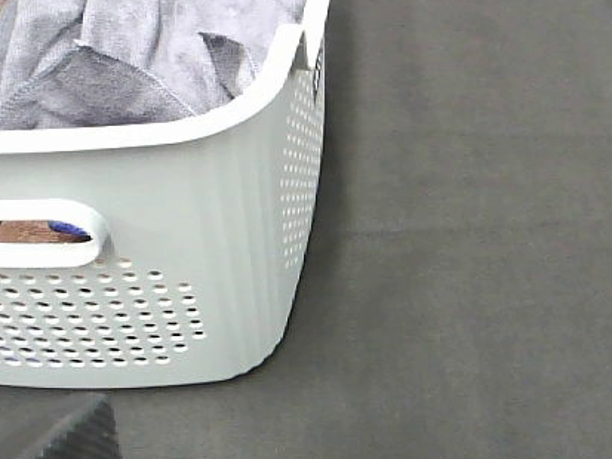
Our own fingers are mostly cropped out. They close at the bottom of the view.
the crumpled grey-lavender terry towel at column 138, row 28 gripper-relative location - left by 6.6 inches, then up by 1.3 inches, then forward by 16.0 inches
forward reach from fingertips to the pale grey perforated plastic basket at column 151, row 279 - 7.3 inches
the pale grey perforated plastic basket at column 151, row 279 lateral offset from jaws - left by 4.1 inches
